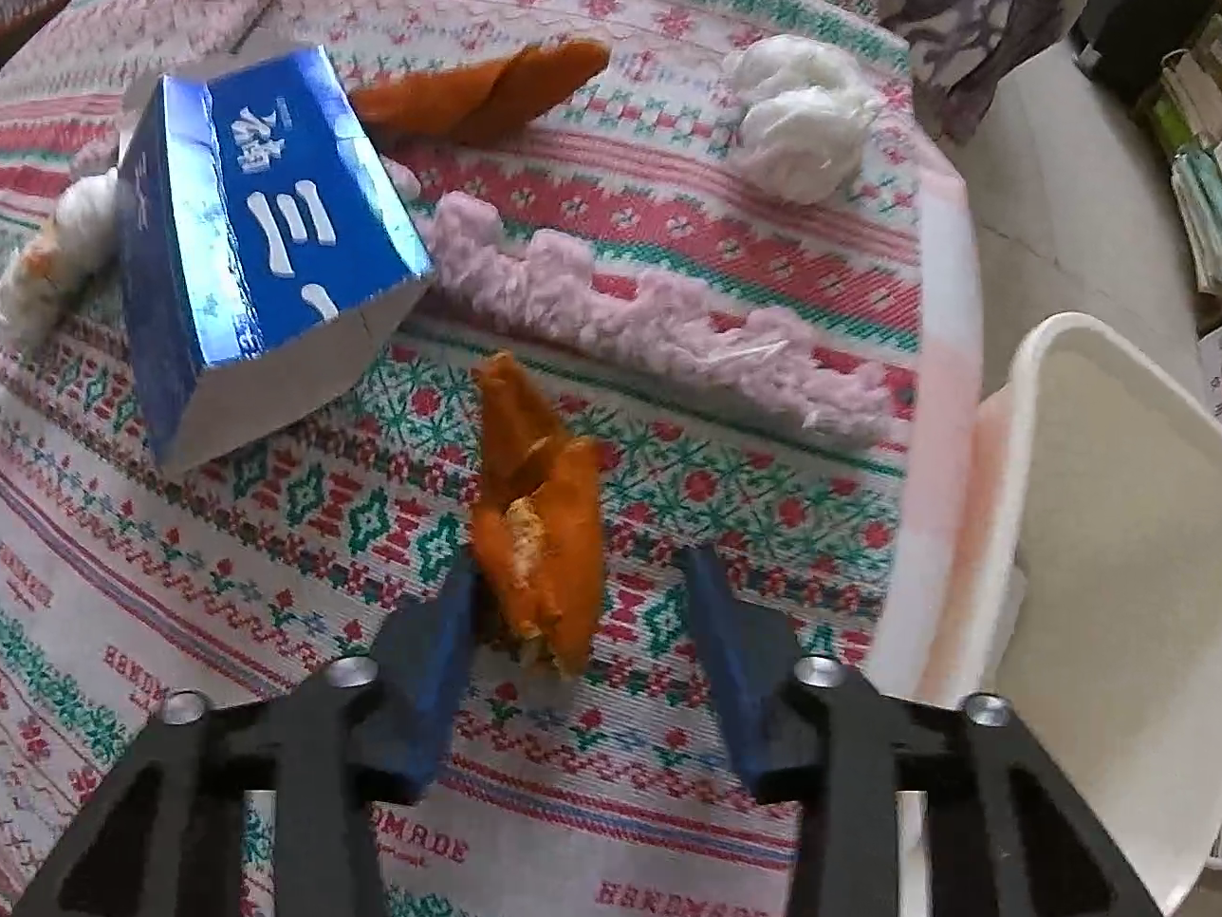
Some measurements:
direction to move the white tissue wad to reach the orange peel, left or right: left
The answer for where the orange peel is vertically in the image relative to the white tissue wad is down.
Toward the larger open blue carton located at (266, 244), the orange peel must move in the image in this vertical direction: up.
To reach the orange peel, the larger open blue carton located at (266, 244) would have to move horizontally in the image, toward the right.
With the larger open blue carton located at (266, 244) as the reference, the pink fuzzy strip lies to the right in the picture.
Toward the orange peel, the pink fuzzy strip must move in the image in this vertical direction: down.
